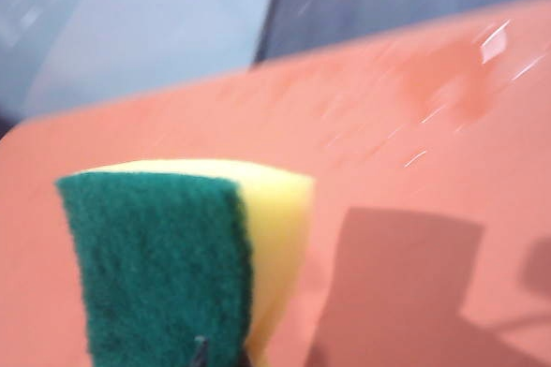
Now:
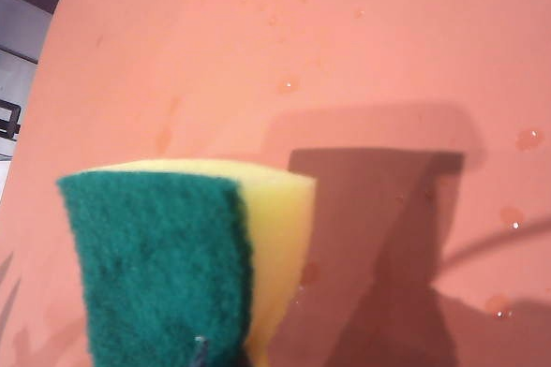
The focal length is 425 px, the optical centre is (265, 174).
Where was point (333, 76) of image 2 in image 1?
hidden
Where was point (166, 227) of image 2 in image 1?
moved
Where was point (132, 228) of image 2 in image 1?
moved
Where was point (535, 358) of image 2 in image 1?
out of view
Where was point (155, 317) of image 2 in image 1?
moved
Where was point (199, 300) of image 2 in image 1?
moved
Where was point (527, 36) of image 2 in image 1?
[326, 260]
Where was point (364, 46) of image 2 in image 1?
hidden
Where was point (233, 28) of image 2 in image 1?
hidden
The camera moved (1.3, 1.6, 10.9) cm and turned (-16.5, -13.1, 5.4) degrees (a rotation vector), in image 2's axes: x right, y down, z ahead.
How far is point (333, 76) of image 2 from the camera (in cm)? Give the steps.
Same point in image 1: hidden, so can't triangulate
Depth by eye ≈ 18.3 cm
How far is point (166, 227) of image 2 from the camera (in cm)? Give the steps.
Same point in image 1: it moved, so can't triangulate
Depth by eye ≈ 9.5 cm
